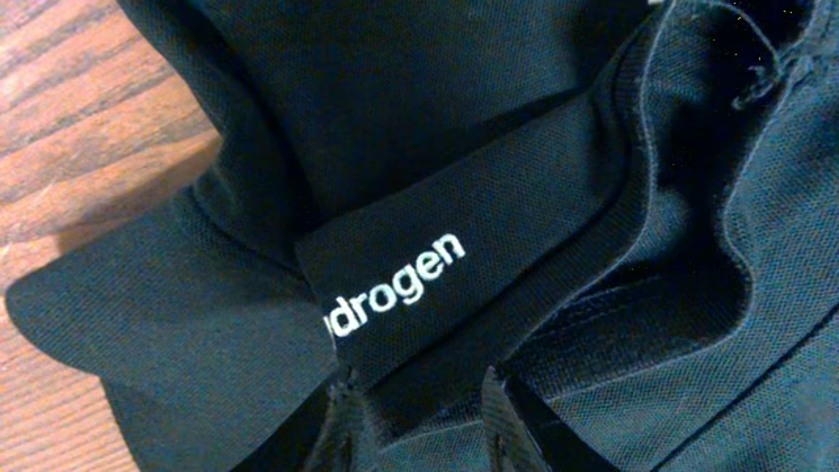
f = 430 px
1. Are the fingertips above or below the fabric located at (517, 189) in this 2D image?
Below
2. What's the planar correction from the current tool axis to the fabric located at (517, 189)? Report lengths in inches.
Right by 0.9 in and up by 1.5 in
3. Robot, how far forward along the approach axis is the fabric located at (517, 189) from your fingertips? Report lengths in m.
Roughly 0.023 m
